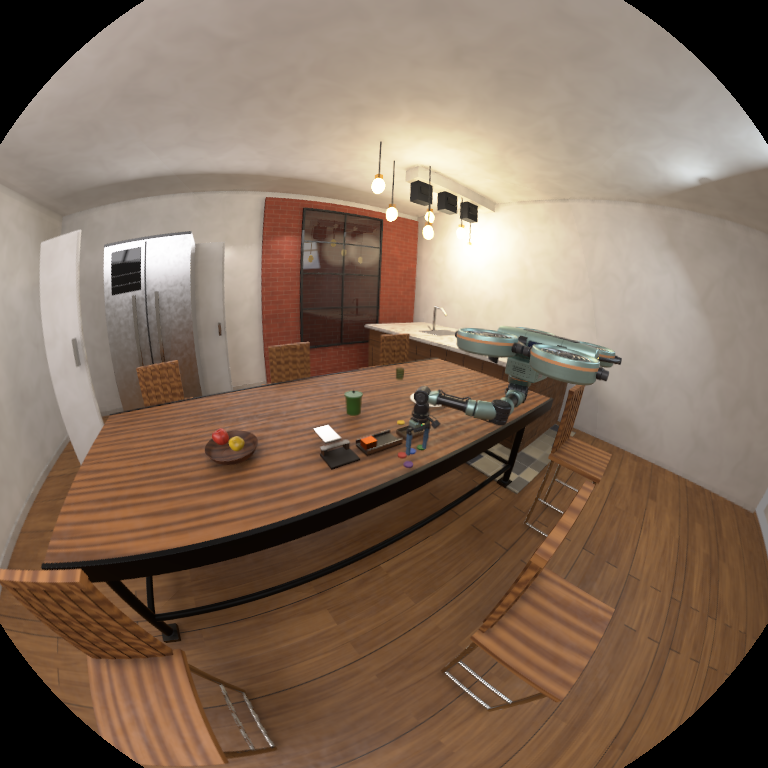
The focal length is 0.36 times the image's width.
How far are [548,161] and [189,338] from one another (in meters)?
4.221

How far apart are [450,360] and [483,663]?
3066mm

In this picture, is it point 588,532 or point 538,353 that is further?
point 588,532

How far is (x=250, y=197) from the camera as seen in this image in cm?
319.4

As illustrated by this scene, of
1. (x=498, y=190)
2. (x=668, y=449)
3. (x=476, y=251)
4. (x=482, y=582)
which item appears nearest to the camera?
(x=482, y=582)

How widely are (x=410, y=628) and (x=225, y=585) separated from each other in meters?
1.118

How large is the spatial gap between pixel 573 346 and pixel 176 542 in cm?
157.3

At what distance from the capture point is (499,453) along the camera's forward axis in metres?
2.692

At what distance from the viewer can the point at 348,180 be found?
315.3 cm

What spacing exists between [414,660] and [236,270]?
4.758m

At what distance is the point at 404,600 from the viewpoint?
1226 millimetres

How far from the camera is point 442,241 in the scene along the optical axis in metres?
4.679

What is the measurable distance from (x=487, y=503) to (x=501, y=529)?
12.03 inches

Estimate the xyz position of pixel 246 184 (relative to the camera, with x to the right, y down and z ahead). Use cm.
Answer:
(-199.8, -289.9, 286.1)

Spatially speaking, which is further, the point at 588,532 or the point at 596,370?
the point at 588,532

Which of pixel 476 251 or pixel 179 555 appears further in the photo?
pixel 476 251

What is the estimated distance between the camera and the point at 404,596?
125.2cm

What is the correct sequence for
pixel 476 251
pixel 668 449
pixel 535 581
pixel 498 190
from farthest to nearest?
pixel 476 251 > pixel 498 190 > pixel 668 449 > pixel 535 581

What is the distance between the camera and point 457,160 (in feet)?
7.625

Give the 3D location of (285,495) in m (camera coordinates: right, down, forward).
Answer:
(-0.361, 0.409, 0.900)

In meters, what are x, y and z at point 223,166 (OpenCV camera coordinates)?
(-1.949, -2.641, 2.150)

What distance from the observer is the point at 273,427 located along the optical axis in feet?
4.474

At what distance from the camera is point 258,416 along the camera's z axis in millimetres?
1467
